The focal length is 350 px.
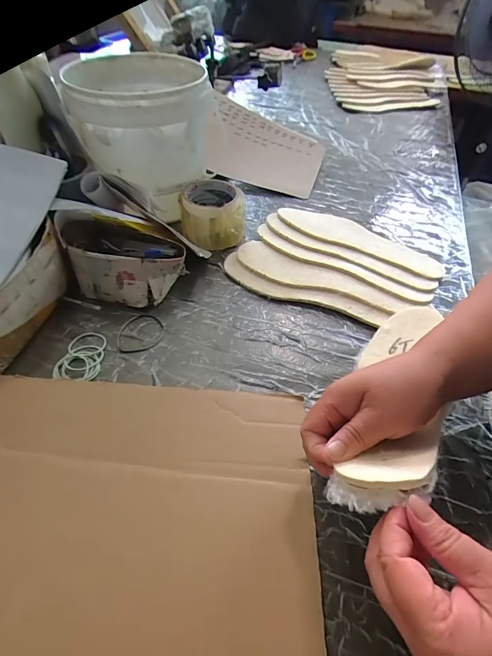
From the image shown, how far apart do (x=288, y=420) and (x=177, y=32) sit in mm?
862

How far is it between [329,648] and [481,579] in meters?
0.139

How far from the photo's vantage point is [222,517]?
29.8cm

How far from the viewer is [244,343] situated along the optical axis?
43.5cm

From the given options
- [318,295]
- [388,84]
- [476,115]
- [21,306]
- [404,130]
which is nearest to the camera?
[21,306]

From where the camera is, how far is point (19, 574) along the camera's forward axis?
0.258m

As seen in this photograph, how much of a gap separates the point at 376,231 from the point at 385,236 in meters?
0.021

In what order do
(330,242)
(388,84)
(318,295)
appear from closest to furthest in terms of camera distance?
(318,295) < (330,242) < (388,84)

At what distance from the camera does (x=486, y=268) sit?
1583mm

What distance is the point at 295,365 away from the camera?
0.413 m

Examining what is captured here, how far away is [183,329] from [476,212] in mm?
1693

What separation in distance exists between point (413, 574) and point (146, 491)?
0.705 feet

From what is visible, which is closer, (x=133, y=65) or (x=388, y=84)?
(x=133, y=65)

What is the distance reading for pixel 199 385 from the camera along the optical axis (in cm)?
39.3

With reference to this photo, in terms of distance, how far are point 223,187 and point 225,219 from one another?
6.6 cm

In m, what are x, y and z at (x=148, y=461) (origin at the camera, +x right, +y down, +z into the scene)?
(-0.091, 0.125, 0.323)

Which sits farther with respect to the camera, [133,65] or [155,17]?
[155,17]

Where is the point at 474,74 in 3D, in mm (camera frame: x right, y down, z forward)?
(778, -860, 1177)

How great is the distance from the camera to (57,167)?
436 mm

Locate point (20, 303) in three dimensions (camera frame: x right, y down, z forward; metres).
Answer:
(-0.247, -0.027, 0.379)

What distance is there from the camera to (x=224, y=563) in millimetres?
278

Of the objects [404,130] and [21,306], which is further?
[404,130]

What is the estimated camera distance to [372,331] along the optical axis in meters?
0.447
